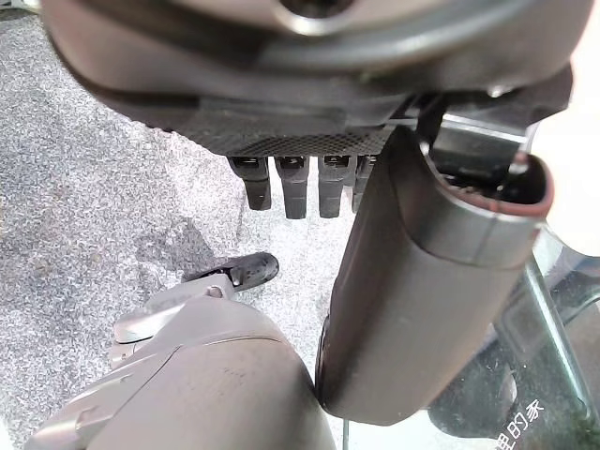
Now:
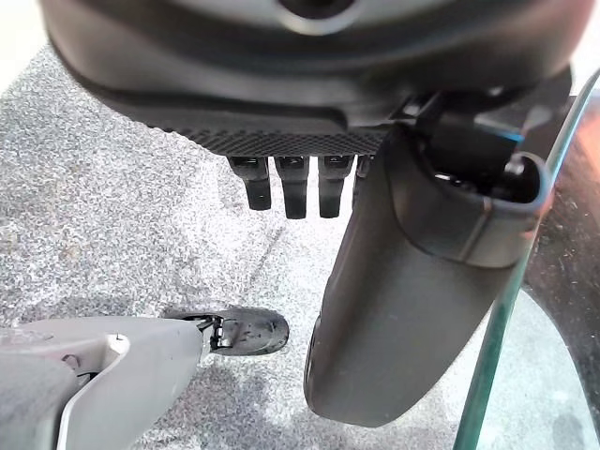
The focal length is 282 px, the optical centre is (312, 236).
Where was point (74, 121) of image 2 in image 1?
[35, 152]
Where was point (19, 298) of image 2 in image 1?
[74, 303]
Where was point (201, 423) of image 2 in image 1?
hidden
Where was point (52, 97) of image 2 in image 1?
[4, 137]
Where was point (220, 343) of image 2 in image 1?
[234, 283]
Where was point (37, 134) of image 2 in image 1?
[12, 175]
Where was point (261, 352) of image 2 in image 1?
[263, 281]
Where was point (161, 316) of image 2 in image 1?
[183, 281]
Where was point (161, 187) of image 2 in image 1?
[136, 186]
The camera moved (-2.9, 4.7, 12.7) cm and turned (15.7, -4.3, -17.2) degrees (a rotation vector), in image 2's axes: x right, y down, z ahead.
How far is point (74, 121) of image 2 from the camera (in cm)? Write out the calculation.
In image 1: (35, 152)
Lens distortion: small
Without the rotation = (35, 152) rotated by (-15.7, 4.3, 17.2) degrees = (112, 169)
Shift in y = 169 − 121 = 48 px
Pixels from centre = 169 − 236 = -67 px
Depth = (focal length × move down − pixels from centre × move ahead) ÷ shift = (282 × 4.7 − (-67) × 12.7) ÷ 48 = (1325.4 − (-850.9)) ÷ 48 = 2176.3 ÷ 48 = 45.3 cm
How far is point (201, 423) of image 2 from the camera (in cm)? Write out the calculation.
In image 1: hidden, so can't triangulate
Estimated depth ≈ 39.9 cm
